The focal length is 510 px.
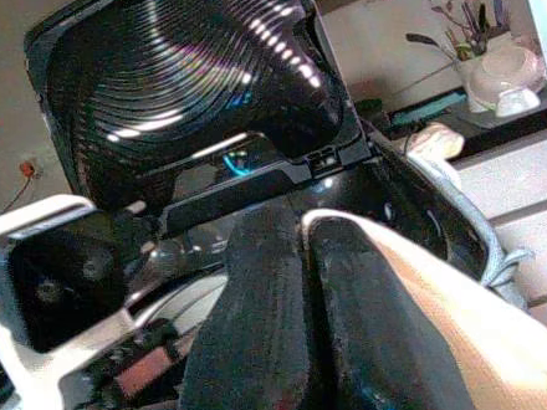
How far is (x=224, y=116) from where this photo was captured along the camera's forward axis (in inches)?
28.93

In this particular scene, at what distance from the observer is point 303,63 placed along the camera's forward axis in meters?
0.70

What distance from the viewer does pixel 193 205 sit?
2.302ft

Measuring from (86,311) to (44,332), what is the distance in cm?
1.7

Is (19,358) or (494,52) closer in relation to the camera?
(19,358)

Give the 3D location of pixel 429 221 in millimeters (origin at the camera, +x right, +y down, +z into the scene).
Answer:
(168, 18, 545)

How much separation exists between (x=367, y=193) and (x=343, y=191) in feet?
0.11

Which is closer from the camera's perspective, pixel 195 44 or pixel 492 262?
pixel 492 262

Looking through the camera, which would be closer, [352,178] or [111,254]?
[111,254]

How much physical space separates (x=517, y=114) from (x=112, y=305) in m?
0.61

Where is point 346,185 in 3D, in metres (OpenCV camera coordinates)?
(0.088, -0.024, 0.612)

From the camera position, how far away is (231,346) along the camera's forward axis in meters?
0.06

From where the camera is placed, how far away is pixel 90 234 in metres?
0.18

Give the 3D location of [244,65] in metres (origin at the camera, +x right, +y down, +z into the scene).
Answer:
(-0.043, -0.203, 0.720)

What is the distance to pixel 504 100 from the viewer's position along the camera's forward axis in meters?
0.68

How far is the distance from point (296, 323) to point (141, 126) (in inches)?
29.75

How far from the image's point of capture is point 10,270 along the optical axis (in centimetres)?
15.4

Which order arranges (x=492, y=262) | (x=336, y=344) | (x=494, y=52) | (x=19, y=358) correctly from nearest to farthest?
(x=336, y=344), (x=19, y=358), (x=492, y=262), (x=494, y=52)

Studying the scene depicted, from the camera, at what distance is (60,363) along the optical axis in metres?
0.17

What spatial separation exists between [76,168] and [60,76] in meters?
0.15

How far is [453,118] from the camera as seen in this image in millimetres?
760

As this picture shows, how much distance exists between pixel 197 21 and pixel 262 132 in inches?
8.37

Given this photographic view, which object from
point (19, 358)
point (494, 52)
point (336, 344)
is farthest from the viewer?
point (494, 52)
